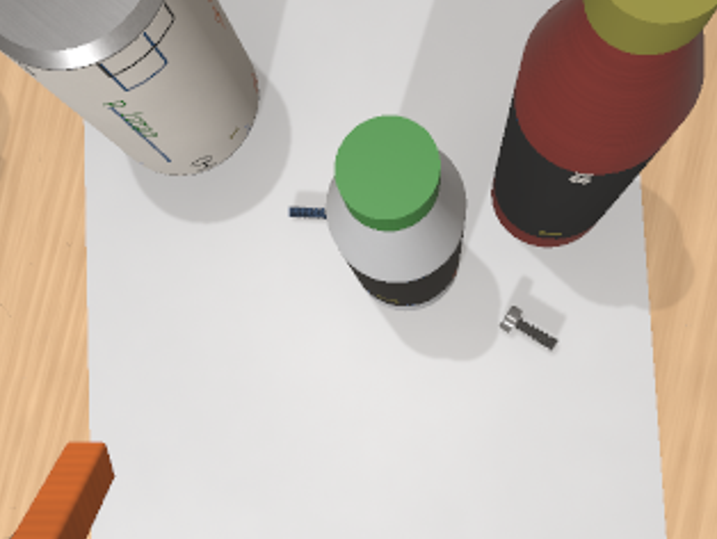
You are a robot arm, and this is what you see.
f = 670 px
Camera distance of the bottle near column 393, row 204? 7.6 inches.
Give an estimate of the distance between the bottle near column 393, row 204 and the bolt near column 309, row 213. 5.0 inches.
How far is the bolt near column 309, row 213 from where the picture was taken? 12.5 inches.
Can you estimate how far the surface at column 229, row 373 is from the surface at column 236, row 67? 5.2 inches.
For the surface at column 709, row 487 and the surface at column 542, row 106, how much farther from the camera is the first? 3.1 inches.
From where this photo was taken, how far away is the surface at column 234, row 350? 12.3 inches.
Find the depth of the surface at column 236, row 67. 11.7 inches.
